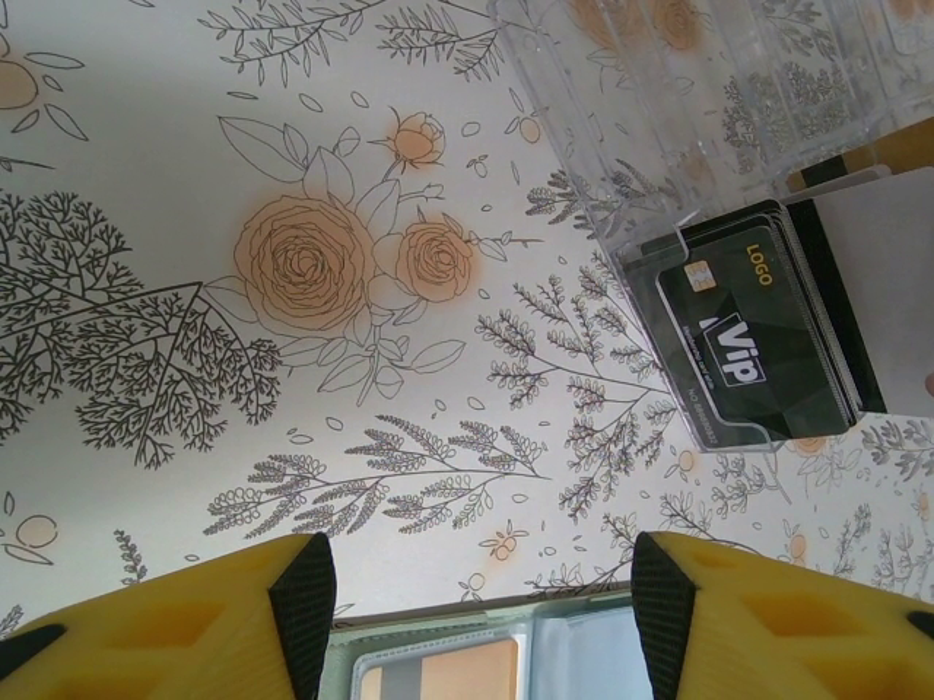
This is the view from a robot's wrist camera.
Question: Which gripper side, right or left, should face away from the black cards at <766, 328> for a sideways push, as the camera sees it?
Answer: Left.

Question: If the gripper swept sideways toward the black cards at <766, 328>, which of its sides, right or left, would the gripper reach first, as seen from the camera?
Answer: Left.

